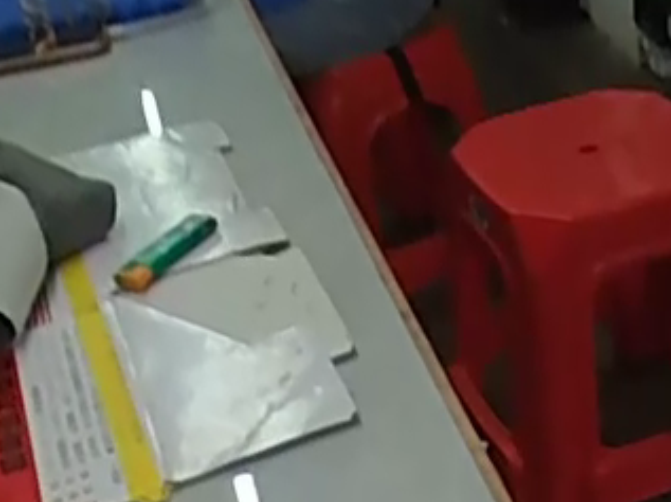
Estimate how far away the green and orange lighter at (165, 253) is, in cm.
77.3
